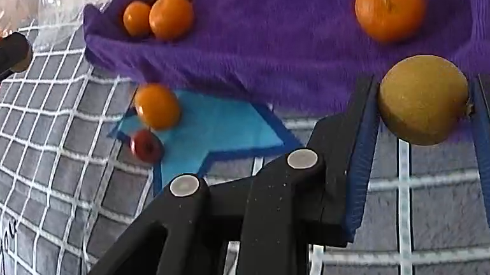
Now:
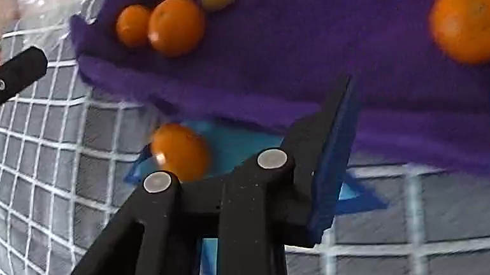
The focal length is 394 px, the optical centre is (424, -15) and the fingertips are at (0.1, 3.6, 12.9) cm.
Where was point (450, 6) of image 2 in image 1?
out of view
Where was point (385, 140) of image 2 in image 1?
[315, 96]
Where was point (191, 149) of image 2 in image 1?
[165, 104]
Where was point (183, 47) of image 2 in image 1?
[175, 32]
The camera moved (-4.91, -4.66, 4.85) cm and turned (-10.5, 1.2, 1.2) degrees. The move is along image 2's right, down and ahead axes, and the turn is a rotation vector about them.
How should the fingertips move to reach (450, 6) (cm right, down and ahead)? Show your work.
Same point in image 1: out of view, so can't triangulate
Depth: about 17.5 cm
Right of the camera = (x - centre x) * depth / focal length = (450 - 424) * 17.5 / 394 = 1.2 cm
Down from the camera = (y - centre y) * depth / focal length = (6 - (-15)) * 17.5 / 394 = 0.9 cm
Offset = (right, down, depth) - fingertips = (1.2, 0.9, 17.5) - (0.1, 3.6, 12.9) = (1.1, -2.7, 4.6) cm
Between the fingers? no
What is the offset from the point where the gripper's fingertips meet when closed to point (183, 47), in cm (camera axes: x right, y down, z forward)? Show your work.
Same point in image 1: (175, 32)
Lens distortion: significant, but it mostly cancels in the depth
Corrected for the turn = (175, 32) rotated by (10.5, -1.2, -1.2) degrees = (165, -35)
Shift in y = -35 - 47 = -82 px
Pixels from centre = -35 - (-15) = -20 px
Depth = (focal length * move down - pixels from centre * move ahead) / shift = (394 * (-4.66) - (-20) * 4.85) / (-82) = (-1836.04 - (-97)) / (-82) = -1739.04 / (-82) = 21.2 cm
Right of the camera: about -15.1 cm
Down from the camera: about 3.9 cm
Offset = (right, down, depth) - fingertips = (-15.1, 3.9, 21.2) - (0.1, 3.6, 12.9) = (-15.2, 0.3, 8.3) cm
Between the fingers? no
